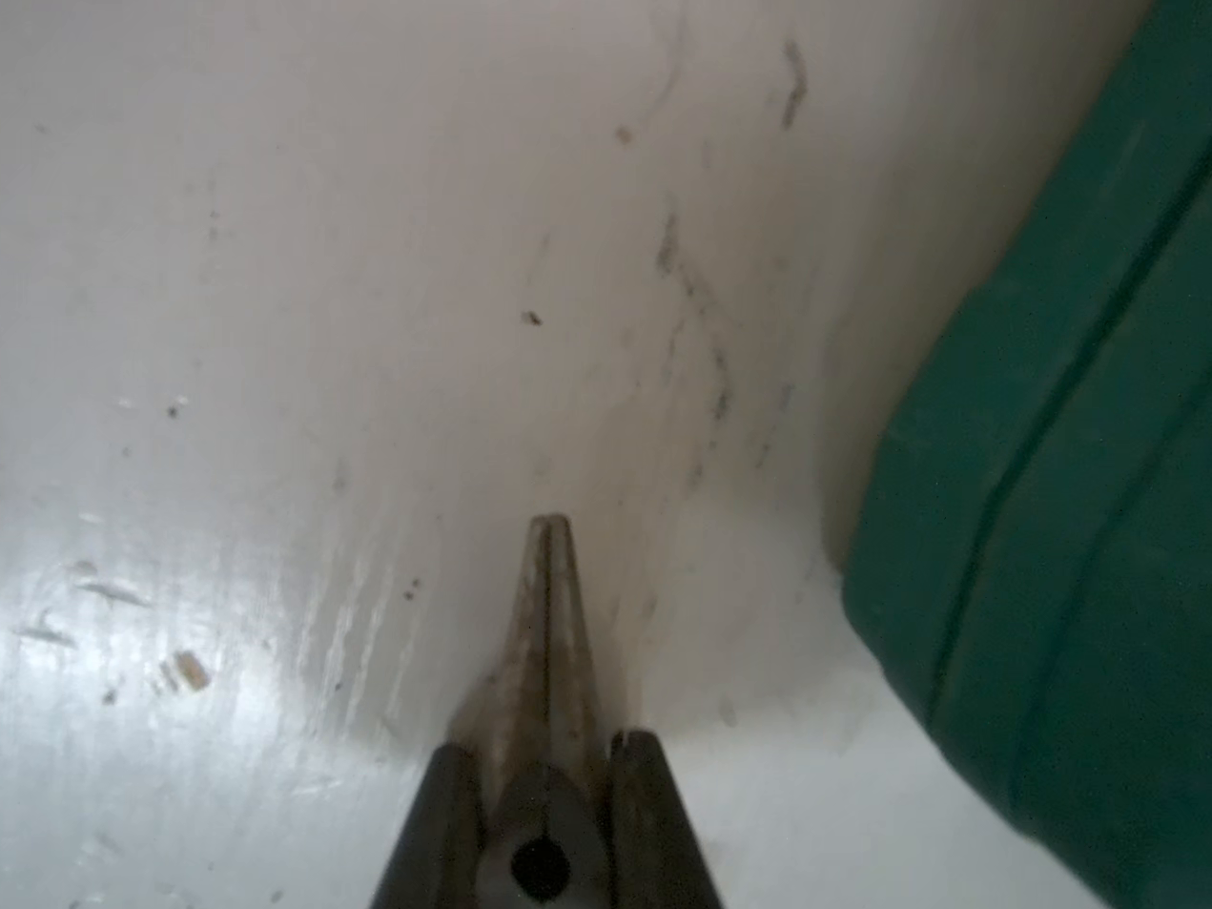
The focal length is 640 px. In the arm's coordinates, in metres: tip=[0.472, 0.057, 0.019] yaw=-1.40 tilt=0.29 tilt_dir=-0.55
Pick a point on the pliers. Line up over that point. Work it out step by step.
Pliers: pixel (580, 826)
Spot straight below the gripper: (525, 754)
Gap right in the image: about 0.002 m
Gap up in the image: about 0.011 m, after correcting for the viewing angle (in raw pixels, the point is below the landing spot)
Image right, in the arm's axes = (cos(yaw), sin(yaw)) = (cos(-1.40), sin(-1.40)) = (0.170, -0.985)
Image up, in the arm's axes = (-sin(yaw), cos(yaw)) = (0.985, 0.170)
Move = gap right * image right + gap up * image up = 0.002 * (0.170, -0.985) + 0.011 * (0.985, 0.170) = (0.011, 0.000) m
Goal = tip + move = (0.472, 0.057) + (0.011, 0.000) = (0.483, 0.057) m
Length of the move = sqrt(0.011^2 + 0.000^2) = 0.011 m
Lined up to begin with (within 0.02 m)? 0.011 < 0.02, so yes
